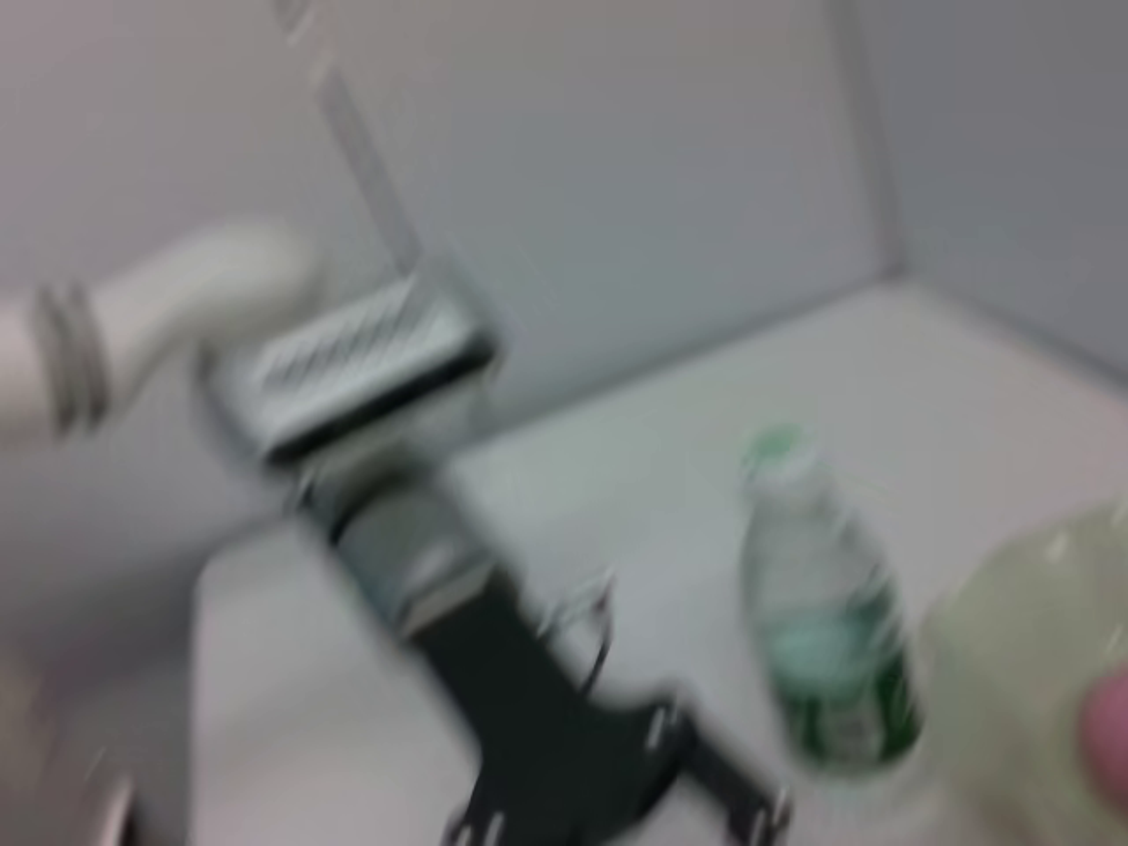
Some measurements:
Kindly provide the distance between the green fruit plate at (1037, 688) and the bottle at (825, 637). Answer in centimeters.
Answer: approx. 12.9 cm
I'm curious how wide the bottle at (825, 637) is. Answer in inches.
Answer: approx. 2.2 in
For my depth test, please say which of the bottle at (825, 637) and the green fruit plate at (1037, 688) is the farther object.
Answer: the green fruit plate
